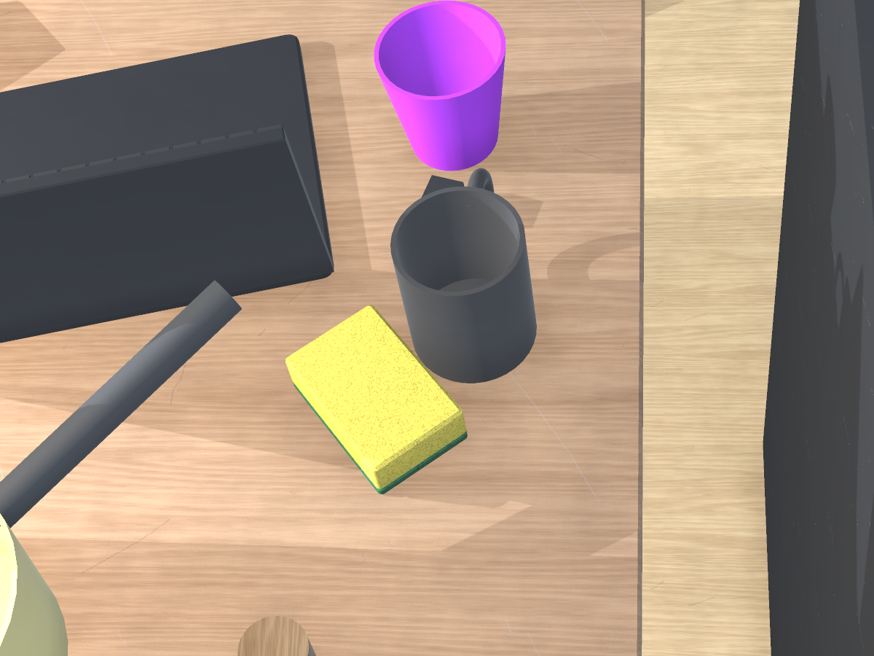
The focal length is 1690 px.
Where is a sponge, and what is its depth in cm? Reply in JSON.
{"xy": [376, 399], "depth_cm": 97.4}
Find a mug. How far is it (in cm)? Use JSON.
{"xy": [464, 259], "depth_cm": 102.8}
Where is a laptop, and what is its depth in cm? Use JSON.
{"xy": [162, 199], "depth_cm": 91.9}
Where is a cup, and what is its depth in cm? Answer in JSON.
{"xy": [444, 66], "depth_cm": 110.3}
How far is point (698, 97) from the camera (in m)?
2.260
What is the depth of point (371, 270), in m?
1.063
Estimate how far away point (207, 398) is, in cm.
102.5
